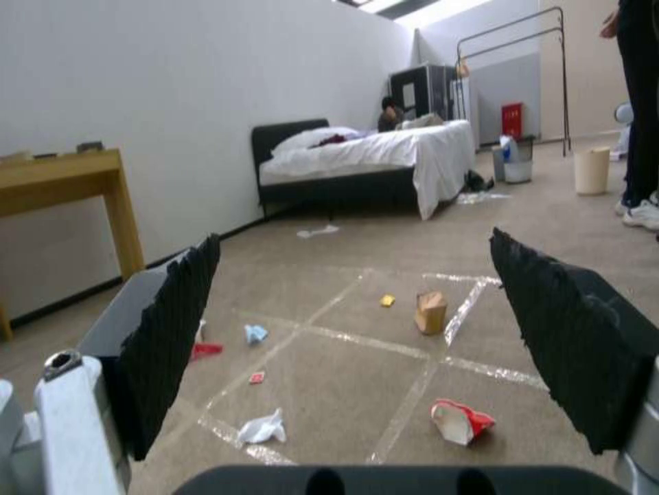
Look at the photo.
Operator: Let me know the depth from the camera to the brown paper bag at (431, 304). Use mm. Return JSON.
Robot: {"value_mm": 1248}
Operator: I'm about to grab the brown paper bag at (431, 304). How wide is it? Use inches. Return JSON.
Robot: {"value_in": 4.0}
